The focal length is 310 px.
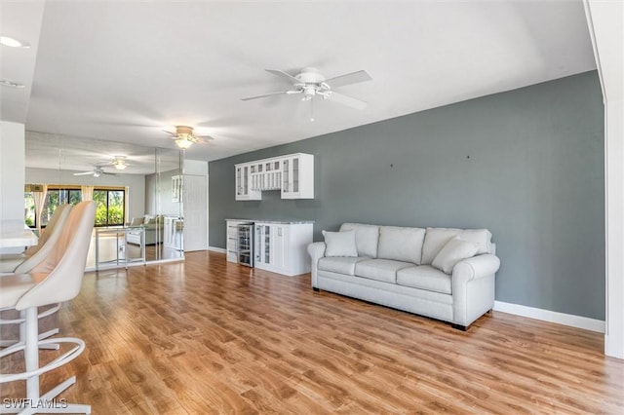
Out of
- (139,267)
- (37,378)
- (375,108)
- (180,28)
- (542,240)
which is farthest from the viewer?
(139,267)

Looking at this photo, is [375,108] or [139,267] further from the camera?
[139,267]

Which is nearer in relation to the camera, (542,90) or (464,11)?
(464,11)

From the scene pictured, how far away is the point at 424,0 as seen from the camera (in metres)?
2.06

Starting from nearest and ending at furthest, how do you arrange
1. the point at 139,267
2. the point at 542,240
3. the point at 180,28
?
1. the point at 180,28
2. the point at 542,240
3. the point at 139,267

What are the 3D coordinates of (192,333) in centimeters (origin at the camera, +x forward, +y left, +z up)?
(302, 116, -122)

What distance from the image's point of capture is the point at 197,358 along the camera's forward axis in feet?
8.31

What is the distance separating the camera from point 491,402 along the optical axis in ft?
6.42

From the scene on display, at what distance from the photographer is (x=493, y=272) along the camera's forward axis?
11.3ft

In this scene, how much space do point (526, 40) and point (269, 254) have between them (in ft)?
16.1

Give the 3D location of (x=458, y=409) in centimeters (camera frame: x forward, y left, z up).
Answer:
(189, -89, -122)

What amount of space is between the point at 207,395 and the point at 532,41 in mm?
3650

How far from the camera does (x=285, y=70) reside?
310cm

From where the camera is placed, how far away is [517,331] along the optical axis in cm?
309

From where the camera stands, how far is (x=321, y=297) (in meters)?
4.27

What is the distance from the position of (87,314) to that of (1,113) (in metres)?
2.75

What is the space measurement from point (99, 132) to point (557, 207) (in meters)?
6.87

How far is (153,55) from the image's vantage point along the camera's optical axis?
9.09ft

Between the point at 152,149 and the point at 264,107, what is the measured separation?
385cm

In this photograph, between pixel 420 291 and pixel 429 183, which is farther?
pixel 429 183

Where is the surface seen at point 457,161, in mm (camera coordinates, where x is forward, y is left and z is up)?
(4078, -1902, 604)

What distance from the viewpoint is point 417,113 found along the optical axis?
14.7 ft

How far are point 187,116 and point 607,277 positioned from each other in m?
5.09
